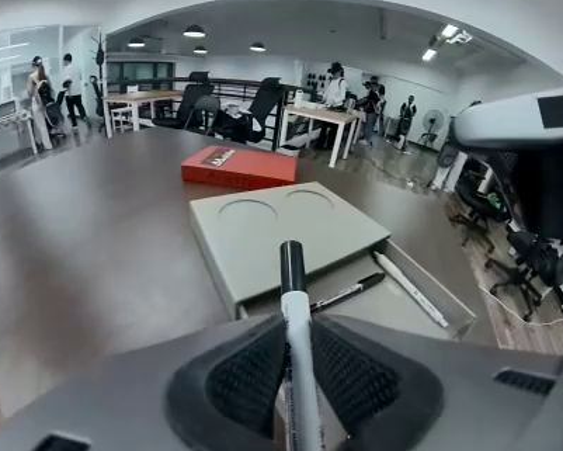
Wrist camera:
Q1. Can the camera see the black-capped white marker pen right now? Format: JSON
A1. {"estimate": true}

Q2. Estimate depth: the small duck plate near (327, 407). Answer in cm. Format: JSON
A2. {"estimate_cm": null}

Q3. is there an open grey box here
Format: JSON
A3. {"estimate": true}

